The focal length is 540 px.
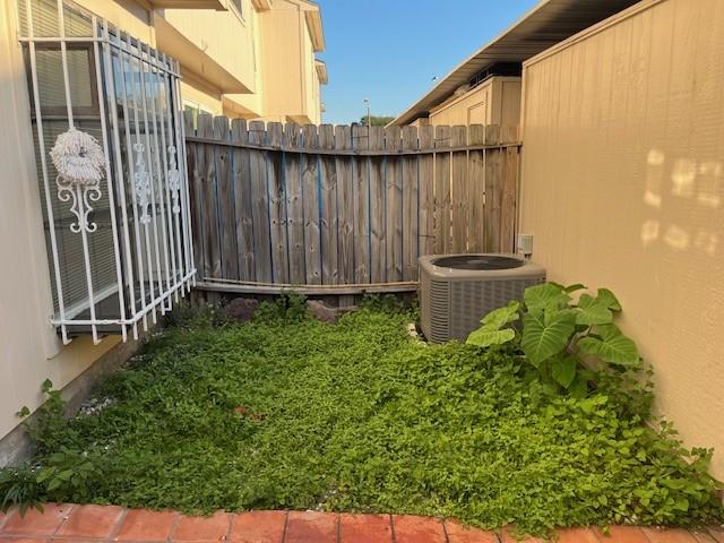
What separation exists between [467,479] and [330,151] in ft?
10.9

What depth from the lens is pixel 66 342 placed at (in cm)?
302

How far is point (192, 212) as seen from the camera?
501 centimetres

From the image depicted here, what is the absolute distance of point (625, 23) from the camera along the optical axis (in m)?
3.21

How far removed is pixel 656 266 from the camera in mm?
2867

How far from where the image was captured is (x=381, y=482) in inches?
103

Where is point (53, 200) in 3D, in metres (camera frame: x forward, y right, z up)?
(3.02, -1.71, 0.39)

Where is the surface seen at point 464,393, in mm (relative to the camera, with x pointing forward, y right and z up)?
(3387, 637, -757)

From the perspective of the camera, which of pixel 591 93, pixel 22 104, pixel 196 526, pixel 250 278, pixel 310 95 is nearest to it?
pixel 196 526

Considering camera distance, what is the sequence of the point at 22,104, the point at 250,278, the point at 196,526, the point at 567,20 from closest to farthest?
1. the point at 196,526
2. the point at 22,104
3. the point at 567,20
4. the point at 250,278

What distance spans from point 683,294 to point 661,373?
0.48 metres

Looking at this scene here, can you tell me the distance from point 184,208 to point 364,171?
67.2 inches

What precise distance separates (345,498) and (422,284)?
2.42m

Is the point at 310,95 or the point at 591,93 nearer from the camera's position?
the point at 591,93

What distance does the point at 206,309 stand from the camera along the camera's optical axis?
5098 mm

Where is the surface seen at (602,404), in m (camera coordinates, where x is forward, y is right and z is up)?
(2.97, 1.31, -0.73)

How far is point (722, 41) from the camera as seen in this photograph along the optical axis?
2.38m

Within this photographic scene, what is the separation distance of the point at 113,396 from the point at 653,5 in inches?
155

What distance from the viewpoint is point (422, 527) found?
2.33 m

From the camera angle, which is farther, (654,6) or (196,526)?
(654,6)

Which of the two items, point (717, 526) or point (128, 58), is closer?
point (717, 526)

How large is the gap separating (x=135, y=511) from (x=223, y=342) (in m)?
2.05

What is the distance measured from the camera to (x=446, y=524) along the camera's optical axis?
235cm
